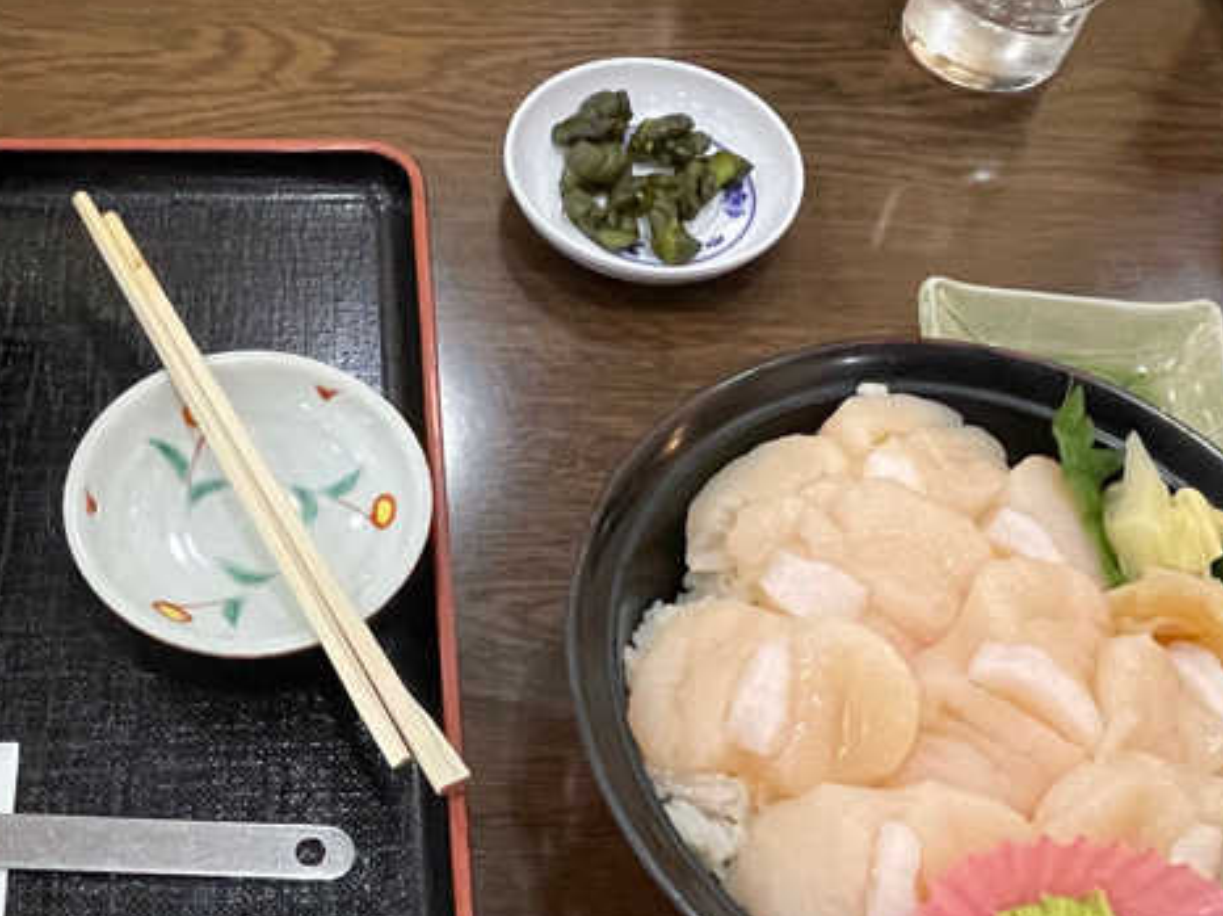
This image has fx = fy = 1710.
Would you mind estimating how wide the white ceramic dish at pixel (206, 528) is? Round it. Say it as you would aloud.
Answer:
Four inches
Looking at this picture, how long is the wooden chopsticks? Round it. Say it as you would aloud.
Answer:
Eight inches
Tell me if the wooden chopsticks is wider than 0.9 inches. Return a boolean.
Answer:
False
